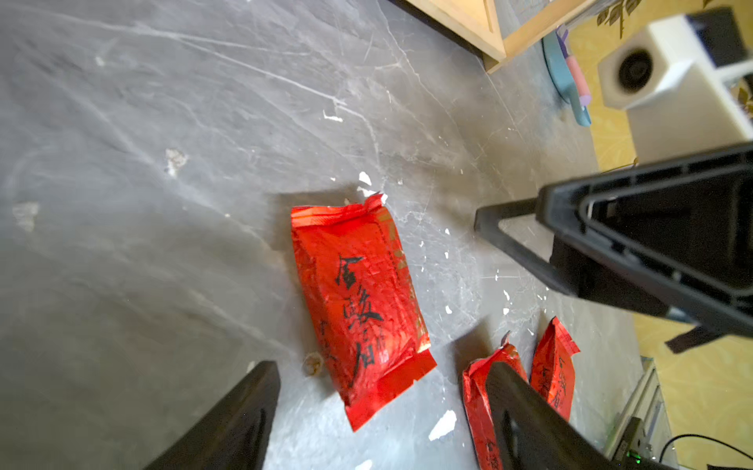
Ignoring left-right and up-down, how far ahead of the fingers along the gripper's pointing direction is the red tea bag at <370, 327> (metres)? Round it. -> roughly 0.03 m
